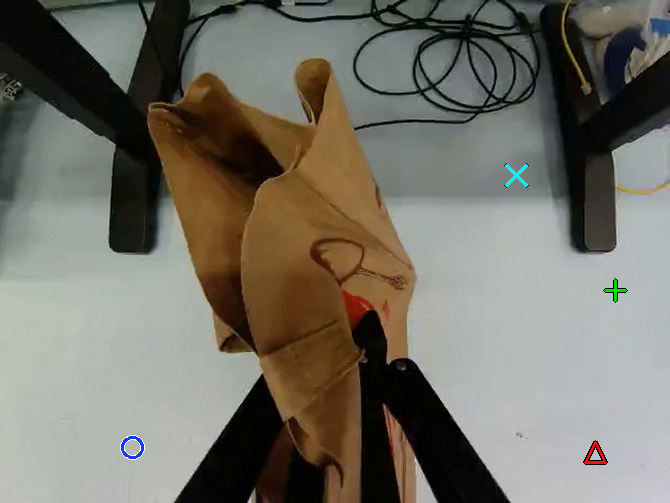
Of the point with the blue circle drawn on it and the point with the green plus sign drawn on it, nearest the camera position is the point with the blue circle drawn on it.
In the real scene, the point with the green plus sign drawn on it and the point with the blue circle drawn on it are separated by 95.6 centimeters, point to point.
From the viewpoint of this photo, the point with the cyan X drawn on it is 52.5 centimeters away.
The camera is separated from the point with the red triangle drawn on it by 44.2 centimeters.
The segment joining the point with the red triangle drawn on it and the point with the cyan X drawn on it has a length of 55.2 centimeters.
